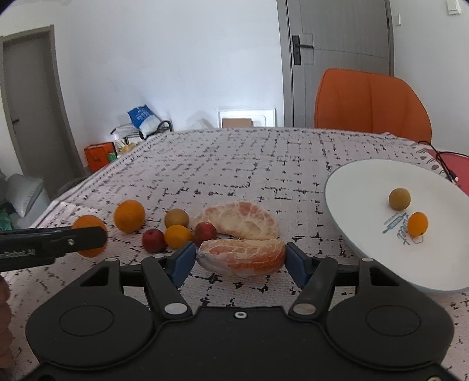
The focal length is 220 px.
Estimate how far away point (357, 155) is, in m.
0.34
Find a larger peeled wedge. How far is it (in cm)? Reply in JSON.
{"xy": [239, 220], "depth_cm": 21.2}
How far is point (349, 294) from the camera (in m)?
0.14
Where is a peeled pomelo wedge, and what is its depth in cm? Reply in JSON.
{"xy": [242, 255], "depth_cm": 12.1}
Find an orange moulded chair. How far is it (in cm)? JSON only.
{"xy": [372, 103], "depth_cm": 63.3}
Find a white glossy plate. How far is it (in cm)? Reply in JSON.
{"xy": [352, 193], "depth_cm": 21.9}
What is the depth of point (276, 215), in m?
0.23
